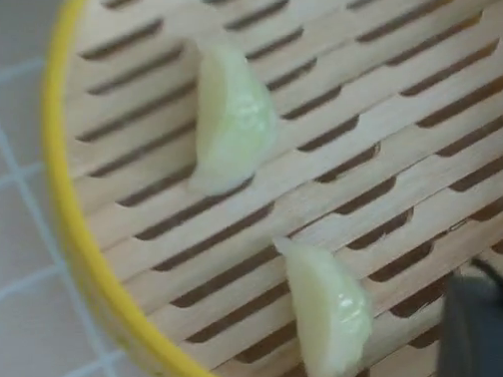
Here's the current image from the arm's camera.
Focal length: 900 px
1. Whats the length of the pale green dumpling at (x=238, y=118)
about 2.0 in
